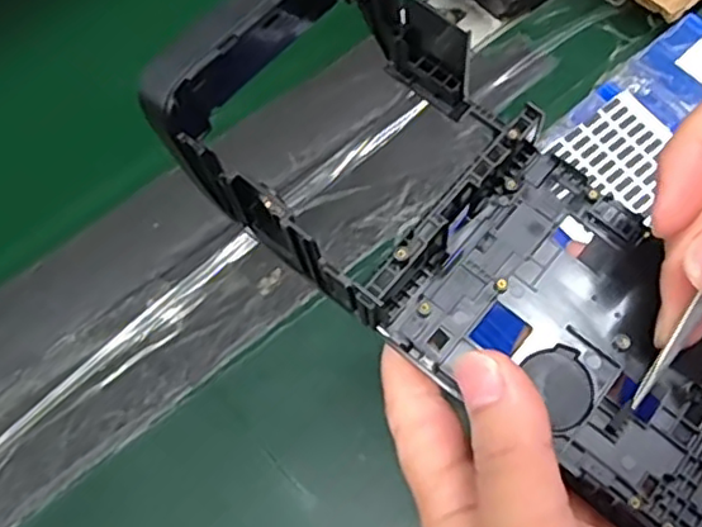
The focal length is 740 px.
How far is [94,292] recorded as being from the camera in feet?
1.069

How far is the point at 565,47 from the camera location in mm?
333

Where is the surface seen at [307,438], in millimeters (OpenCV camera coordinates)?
(-15, 66, 286)

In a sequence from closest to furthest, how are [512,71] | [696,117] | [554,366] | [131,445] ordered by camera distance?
[696,117], [554,366], [131,445], [512,71]

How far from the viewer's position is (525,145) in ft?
0.723

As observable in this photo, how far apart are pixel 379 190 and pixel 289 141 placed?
5.0 cm

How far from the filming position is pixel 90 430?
0.987 ft

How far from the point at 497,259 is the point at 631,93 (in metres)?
0.149

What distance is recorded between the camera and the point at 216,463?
0.945 ft

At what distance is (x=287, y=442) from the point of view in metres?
0.286

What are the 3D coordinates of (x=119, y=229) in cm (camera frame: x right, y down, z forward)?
(-9.4, -1.4, 33.3)

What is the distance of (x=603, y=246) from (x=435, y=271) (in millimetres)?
51

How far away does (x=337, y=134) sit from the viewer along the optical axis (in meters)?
0.336

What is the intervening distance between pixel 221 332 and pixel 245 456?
0.170 ft

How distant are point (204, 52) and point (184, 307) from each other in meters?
0.148

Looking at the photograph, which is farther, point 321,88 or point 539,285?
point 321,88

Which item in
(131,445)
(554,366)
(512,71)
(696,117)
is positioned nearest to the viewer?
(696,117)

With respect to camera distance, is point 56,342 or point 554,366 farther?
point 56,342

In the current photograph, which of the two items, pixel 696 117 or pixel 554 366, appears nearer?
pixel 696 117

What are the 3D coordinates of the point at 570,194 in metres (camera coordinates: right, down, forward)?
(0.066, -0.021, 0.214)

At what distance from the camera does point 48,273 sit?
0.333 metres

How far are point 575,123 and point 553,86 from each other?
3.1cm

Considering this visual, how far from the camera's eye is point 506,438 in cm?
16.5
